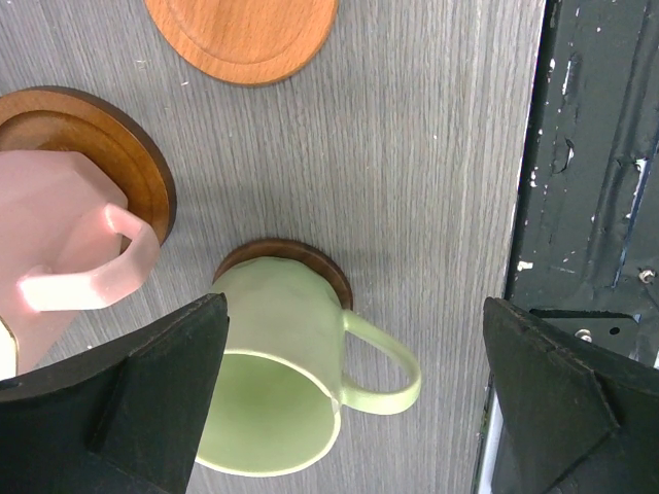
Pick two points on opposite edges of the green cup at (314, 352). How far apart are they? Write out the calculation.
Physical size ≈ 11.6 cm
Endpoints: (305, 467), (323, 253)
Apparent size = sqrt((323 - 305)^2 + (467 - 253)^2) = 215 px
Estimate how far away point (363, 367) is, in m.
0.318
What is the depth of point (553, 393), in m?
0.095
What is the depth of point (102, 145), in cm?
23.3
